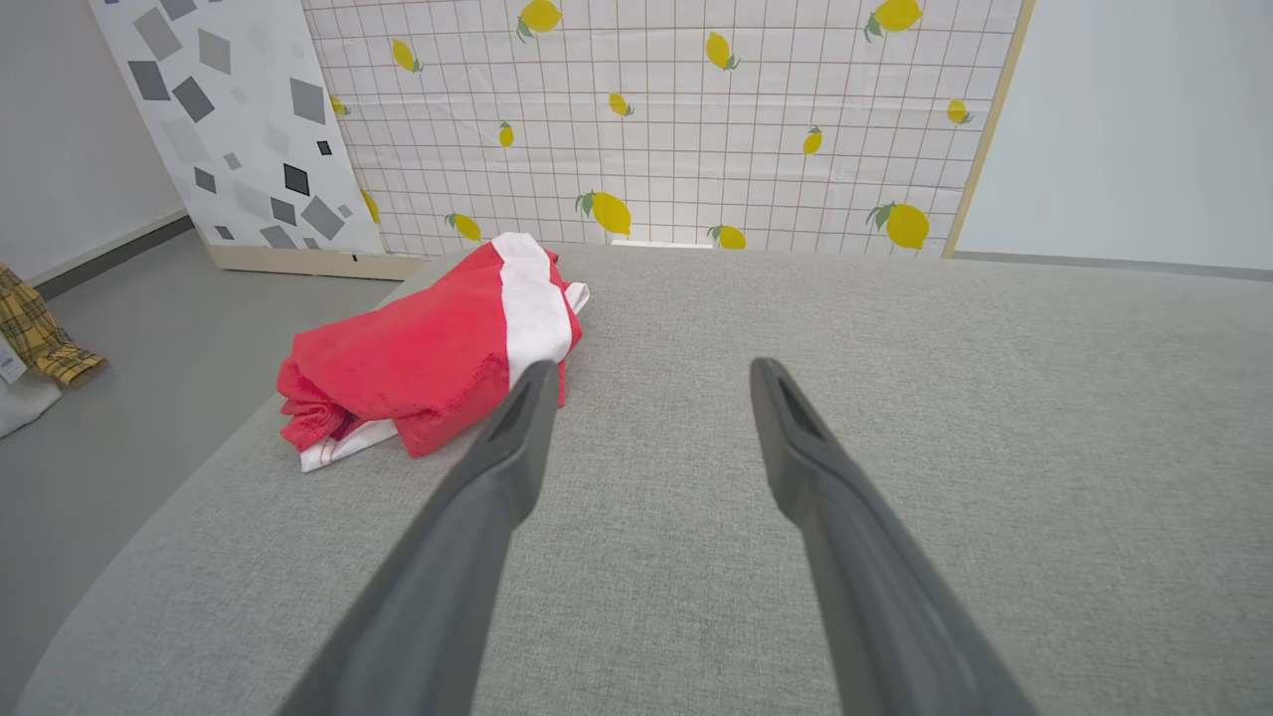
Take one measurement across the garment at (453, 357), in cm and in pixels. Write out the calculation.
Physical span ≈ 20.6 cm
Endpoints: (287, 439), (587, 291)
Span in pixels = √((587 − 287)² + (439 − 291)²) = 335 px
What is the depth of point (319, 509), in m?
0.27
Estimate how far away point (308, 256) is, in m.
1.23
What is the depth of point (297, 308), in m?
1.16
